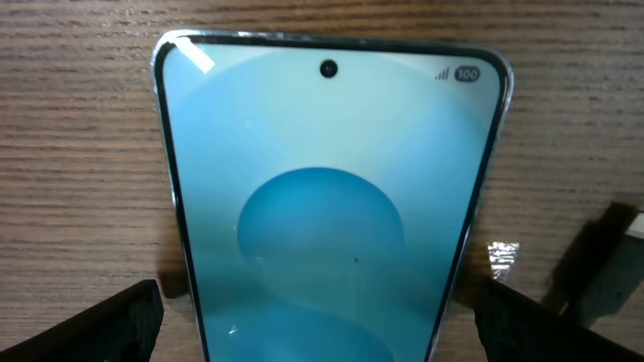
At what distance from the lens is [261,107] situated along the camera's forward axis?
7.0 cm

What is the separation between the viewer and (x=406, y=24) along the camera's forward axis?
0.067 m

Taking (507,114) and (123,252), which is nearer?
(507,114)

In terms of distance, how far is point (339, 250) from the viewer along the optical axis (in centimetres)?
8.6

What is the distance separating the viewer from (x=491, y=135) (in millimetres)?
73

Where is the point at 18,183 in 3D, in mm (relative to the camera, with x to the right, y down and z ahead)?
(-81, 0, 86)

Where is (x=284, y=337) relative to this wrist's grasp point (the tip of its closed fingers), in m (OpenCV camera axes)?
(-0.011, 0.014, 0.005)

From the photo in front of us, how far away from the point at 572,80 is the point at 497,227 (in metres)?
0.039

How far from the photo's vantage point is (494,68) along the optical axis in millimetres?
68

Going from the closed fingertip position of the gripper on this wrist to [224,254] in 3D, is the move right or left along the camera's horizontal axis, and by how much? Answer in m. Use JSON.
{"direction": "left", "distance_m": 0.025}

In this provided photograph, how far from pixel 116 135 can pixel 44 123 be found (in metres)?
0.017

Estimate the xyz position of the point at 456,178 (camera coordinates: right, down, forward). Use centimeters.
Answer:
(3.2, -0.1, 7.7)

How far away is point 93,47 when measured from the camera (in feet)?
0.233

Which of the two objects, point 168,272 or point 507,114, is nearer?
point 507,114

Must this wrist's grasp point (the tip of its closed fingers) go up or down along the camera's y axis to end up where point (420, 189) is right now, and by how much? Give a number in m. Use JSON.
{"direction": "up", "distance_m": 0.032}

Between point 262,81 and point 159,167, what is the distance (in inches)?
1.45

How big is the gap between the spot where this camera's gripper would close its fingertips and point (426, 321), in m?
0.033

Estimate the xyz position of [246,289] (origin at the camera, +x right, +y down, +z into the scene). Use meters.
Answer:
(-0.022, 0.030, 0.092)

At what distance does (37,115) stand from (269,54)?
60mm

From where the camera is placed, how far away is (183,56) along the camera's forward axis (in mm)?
67

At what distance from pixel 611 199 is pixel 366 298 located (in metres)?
0.069

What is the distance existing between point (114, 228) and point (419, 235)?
84mm

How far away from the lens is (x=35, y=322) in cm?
10.9

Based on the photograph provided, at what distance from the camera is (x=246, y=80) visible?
2.69 inches
